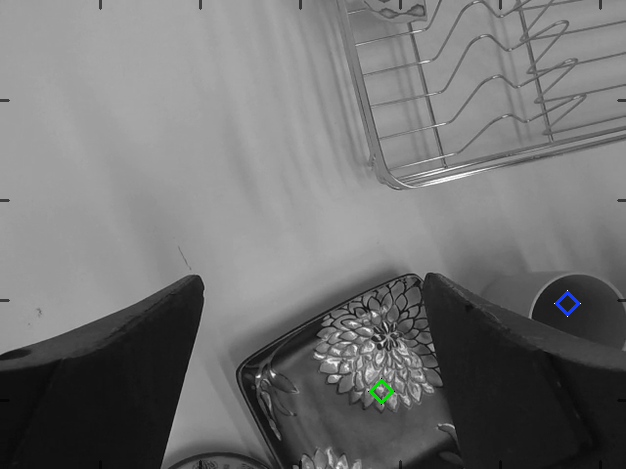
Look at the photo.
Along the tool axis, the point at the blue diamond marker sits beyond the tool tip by 8.4 centimetres.
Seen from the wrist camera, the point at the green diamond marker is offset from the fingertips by 6.5 centimetres to the right.
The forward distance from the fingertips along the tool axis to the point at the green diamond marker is 3.6 centimetres.
